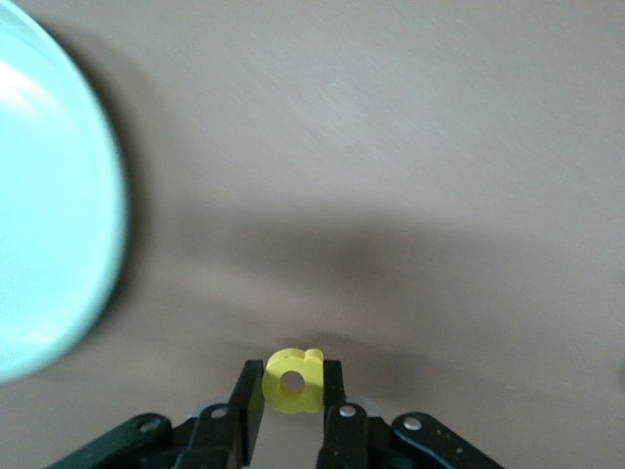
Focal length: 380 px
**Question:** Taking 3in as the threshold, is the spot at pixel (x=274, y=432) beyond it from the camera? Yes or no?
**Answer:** Yes.

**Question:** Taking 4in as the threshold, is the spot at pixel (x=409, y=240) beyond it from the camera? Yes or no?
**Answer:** Yes.

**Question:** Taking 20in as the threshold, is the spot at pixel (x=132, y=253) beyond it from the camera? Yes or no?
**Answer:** No.

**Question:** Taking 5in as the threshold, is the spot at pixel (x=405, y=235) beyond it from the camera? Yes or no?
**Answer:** Yes.

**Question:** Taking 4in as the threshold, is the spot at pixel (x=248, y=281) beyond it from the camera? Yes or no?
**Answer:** Yes.

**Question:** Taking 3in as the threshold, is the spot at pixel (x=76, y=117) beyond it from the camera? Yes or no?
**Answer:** Yes.

